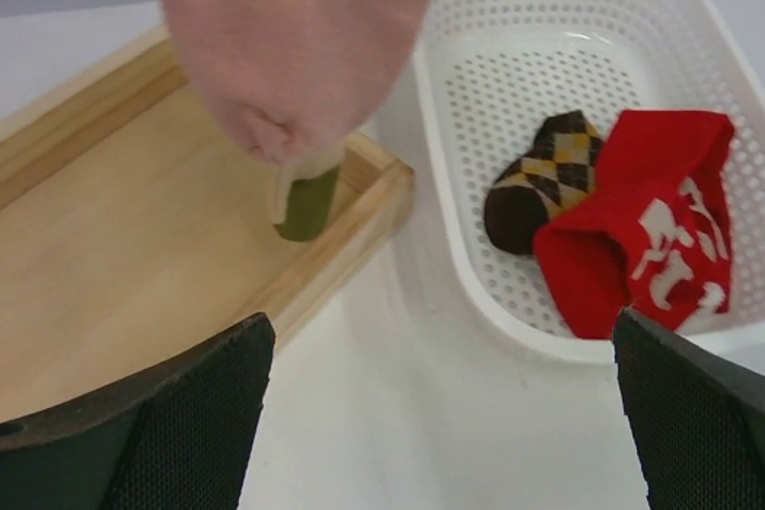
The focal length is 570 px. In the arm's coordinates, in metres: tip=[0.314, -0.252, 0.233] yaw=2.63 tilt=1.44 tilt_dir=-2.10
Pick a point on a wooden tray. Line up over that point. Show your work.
Wooden tray: pixel (104, 236)
Where the gripper would land: (407, 482)
Gap right in the image ≈ -0.215 m
Gap up in the image ≈ 0.156 m
Image right, in the arm's axes = (cos(yaw), sin(yaw)) = (cos(2.63), sin(2.63)) = (-0.872, 0.490)
Image up, in the arm's axes = (-sin(yaw), cos(yaw)) = (-0.490, -0.872)
Move = gap right · image right + gap up · image up = -0.215 · (-0.872, 0.490) + 0.156 · (-0.490, -0.872) = (0.111, -0.241) m
New position = tip + move = (0.314, -0.252) + (0.111, -0.241) = (0.425, -0.493) m
Length of the move = √(0.111² + (-0.241)²) = 0.265 m
Lined up before the move (within 0.02 m)? 0.265 ≥ 0.02, so no
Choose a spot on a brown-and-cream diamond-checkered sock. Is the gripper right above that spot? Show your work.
Brown-and-cream diamond-checkered sock: pixel (547, 179)
Where the gripper would land: (407, 482)
Gap right in the image ≈ 0.094 m
Gap up in the image ≈ 0.201 m
Image right, in the arm's axes = (cos(yaw), sin(yaw)) = (cos(2.63), sin(2.63)) = (-0.872, 0.490)
Image up, in the arm's axes = (-sin(yaw), cos(yaw)) = (-0.490, -0.872)
Move = gap right · image right + gap up · image up = 0.094 · (-0.872, 0.490) + 0.201 · (-0.490, -0.872) = (-0.180, -0.129) m
New position = tip + move = (0.314, -0.252) + (-0.180, -0.129) = (0.134, -0.381) m
Length of the move = √((-0.180)² + (-0.129)²) = 0.221 m
Lined up (within 0.02 m)? 0.221 ≥ 0.02, so no
